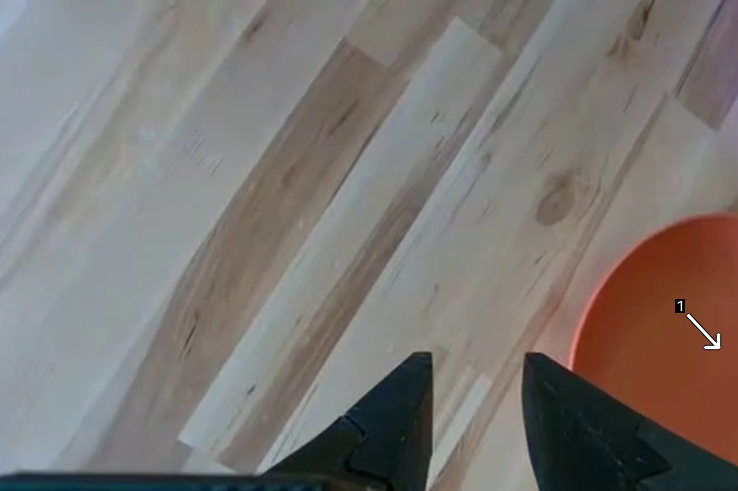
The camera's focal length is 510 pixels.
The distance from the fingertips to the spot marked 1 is 27 cm.
